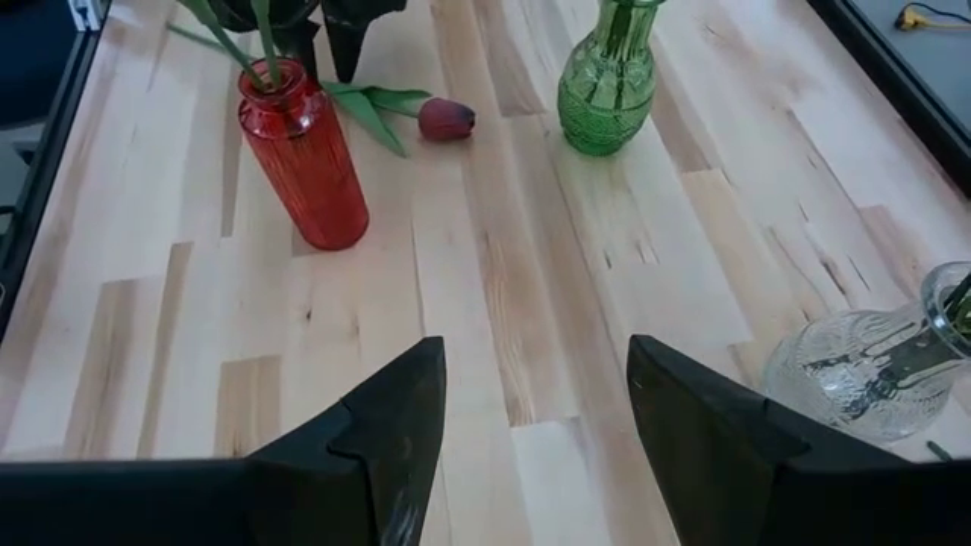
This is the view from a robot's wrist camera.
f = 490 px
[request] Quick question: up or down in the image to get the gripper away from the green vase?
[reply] down
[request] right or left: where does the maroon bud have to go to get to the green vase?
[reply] right
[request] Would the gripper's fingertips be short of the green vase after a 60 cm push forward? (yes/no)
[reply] No
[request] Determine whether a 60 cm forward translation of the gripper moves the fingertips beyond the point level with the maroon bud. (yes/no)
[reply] Yes
